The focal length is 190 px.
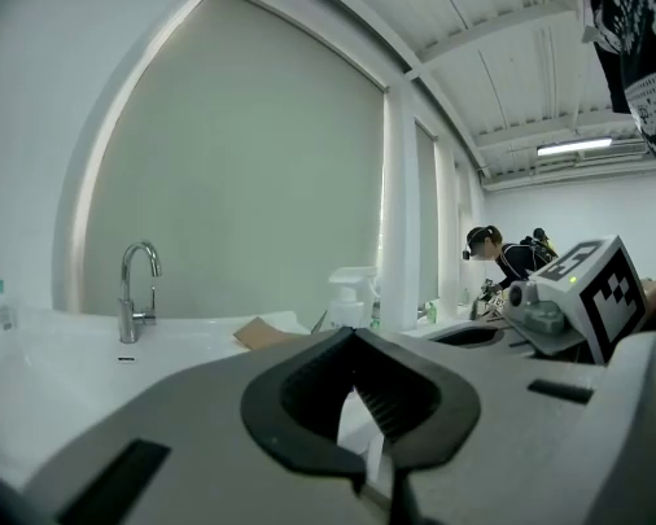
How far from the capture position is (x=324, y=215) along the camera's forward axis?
105.8 centimetres

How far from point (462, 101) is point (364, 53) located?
1.595 m

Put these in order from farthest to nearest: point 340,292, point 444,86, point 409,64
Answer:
1. point 444,86
2. point 409,64
3. point 340,292

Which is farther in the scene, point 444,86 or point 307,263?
point 444,86

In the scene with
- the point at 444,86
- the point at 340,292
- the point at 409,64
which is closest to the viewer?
the point at 340,292

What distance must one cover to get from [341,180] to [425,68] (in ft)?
5.424

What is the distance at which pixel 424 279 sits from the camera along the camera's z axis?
182.8 cm

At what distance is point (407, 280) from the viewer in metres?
1.296

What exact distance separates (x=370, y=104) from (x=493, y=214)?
256.4 cm

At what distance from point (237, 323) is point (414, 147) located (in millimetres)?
1783

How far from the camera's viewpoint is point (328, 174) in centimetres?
106.3

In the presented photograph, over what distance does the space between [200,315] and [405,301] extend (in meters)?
1.174

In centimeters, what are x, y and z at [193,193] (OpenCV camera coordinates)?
(-52.3, -24.7, 65.6)

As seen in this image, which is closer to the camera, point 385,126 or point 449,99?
point 385,126

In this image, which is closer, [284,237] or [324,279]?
[284,237]

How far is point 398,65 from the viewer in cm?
125.6

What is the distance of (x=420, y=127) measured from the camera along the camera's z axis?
1.827 m

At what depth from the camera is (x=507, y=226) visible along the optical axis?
7.128 ft

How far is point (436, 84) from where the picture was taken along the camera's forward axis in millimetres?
1355

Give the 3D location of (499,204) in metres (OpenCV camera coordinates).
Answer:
(2.681, -0.850, 2.265)

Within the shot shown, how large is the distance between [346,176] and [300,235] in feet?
1.681

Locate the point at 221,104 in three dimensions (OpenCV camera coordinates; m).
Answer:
(-0.504, -0.679, 0.655)

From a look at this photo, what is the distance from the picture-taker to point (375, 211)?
4.375ft
